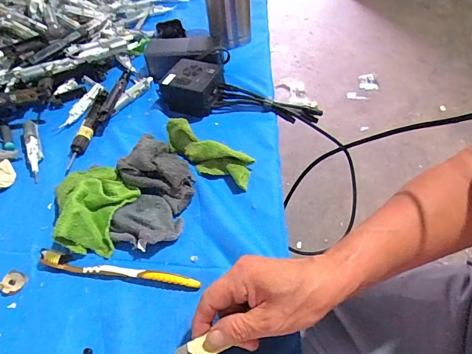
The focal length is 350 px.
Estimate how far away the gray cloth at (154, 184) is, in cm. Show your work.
Opposite edges: (145, 134), (145, 252)
Physical size parallel to the image plane ≈ 14.7 cm
Apparent size = 252 − 134 = 118 px
Depth = focal length × physical size / apparent size = 350 × 14.7 / 118 = 43.6 cm
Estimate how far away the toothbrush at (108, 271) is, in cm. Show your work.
Opposite edges: (39, 257), (199, 289)
Physical size parallel to the image plane ≈ 18.0 cm
Apparent size = √((199 − 39)² + (289 − 257)²) = 163 px
Depth = focal length × physical size / apparent size = 350 × 18.0 / 163 = 38.7 cm
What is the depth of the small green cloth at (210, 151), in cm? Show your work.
Opposite edges: (166, 131), (249, 179)
Physical size parallel to the image plane ≈ 12.6 cm
Apparent size = √((249 − 166)² + (179 − 131)²) = 96 px
Depth = focal length × physical size / apparent size = 350 × 12.6 / 96 = 45.9 cm
